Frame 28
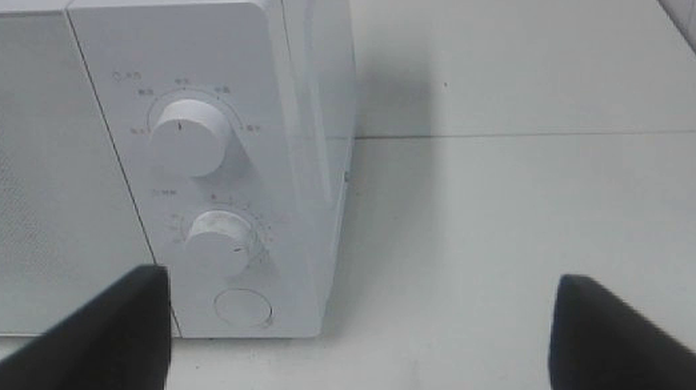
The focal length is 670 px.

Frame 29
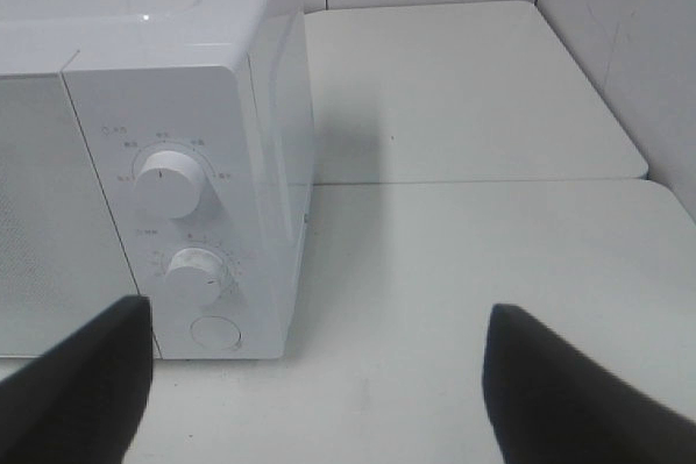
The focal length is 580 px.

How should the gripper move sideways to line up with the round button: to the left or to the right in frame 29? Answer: Left
